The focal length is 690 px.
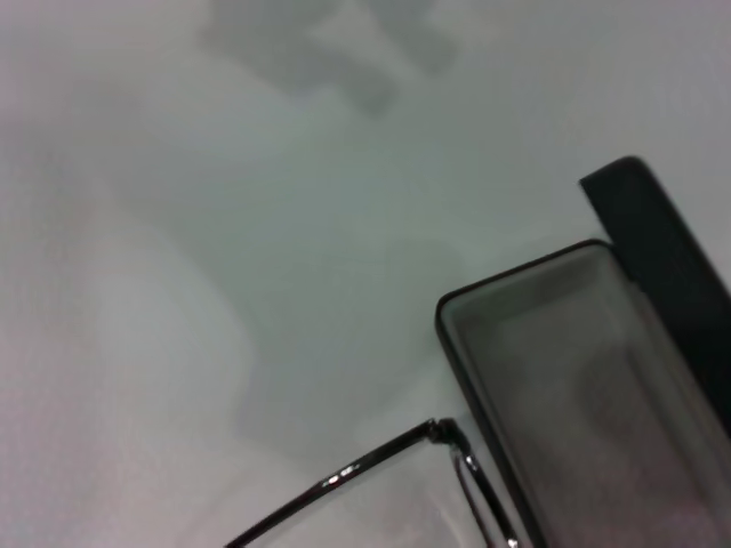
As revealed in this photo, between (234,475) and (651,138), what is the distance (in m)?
0.212

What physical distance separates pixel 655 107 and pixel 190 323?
211mm

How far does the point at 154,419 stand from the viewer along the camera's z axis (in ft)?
0.817

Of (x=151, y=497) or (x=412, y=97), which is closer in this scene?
(x=151, y=497)

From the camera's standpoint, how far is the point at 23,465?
0.796 ft

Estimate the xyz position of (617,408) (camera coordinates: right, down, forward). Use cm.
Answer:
(8.6, 4.7, 24.6)

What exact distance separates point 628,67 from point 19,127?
0.859ft

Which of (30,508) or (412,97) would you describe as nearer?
(30,508)

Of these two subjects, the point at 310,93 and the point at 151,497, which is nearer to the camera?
the point at 151,497

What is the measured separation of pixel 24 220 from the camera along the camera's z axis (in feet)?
0.921

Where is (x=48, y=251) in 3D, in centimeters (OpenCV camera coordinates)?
(-12.8, -1.0, 27.6)

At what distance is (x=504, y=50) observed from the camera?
1.002 ft

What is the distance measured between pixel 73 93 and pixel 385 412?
0.194 meters

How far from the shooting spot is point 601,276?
262mm

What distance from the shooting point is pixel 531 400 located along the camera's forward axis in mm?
246

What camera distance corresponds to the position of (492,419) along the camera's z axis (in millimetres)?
239

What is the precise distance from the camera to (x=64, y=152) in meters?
0.292

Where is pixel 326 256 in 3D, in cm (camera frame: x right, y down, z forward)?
(-1.9, -0.8, 27.3)

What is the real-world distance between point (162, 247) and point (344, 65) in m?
0.112

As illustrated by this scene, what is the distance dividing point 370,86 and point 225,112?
0.063 meters

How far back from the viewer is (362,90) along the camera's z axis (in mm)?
300
